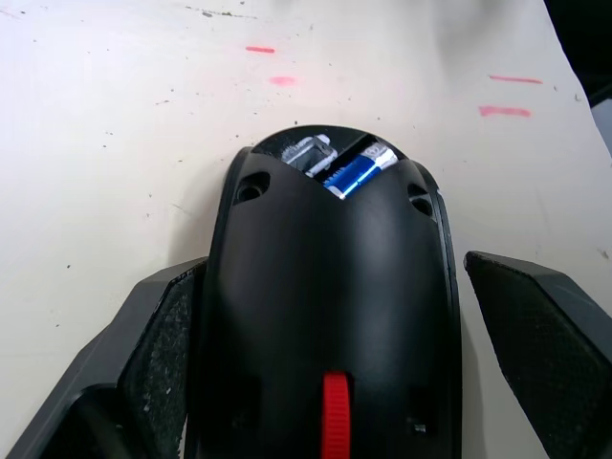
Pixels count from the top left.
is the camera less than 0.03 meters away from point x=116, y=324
no
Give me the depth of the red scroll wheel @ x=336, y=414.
0.068 meters
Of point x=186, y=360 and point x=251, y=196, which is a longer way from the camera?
point x=251, y=196
